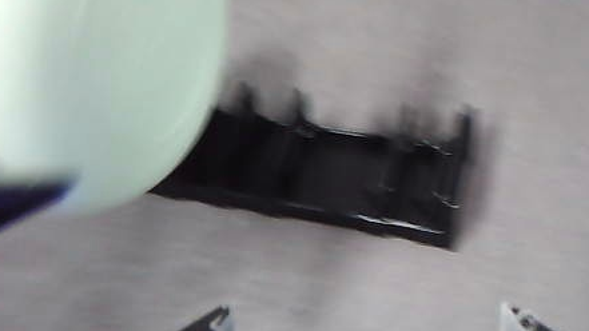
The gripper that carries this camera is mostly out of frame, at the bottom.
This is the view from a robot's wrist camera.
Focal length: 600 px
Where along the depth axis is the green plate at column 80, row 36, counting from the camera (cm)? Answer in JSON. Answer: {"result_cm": 27.7}
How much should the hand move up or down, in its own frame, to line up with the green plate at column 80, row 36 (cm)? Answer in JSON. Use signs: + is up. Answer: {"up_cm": 4.5}
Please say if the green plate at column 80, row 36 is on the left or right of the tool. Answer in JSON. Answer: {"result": "left"}
